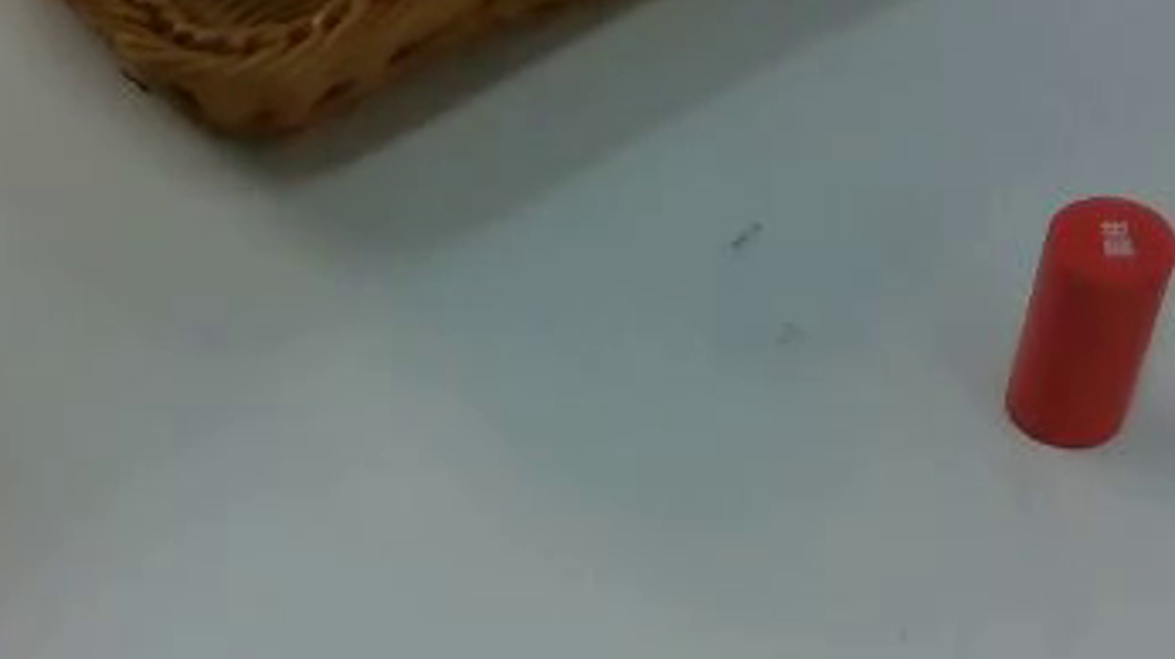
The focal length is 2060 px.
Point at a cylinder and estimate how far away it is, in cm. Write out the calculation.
Pixel: (1091, 321)
Endpoints: (1057, 448), (1124, 199)
Apparent span = sqrt((1124 - 1057)**2 + (448 - 199)**2) = 258 px
True span ~ 6.6 cm
Distance = focal length * true span / apparent span = 2060 * 6.6 / 258 = 52.7 cm
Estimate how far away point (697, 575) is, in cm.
49.0
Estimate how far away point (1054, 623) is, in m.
0.48
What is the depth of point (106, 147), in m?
0.59
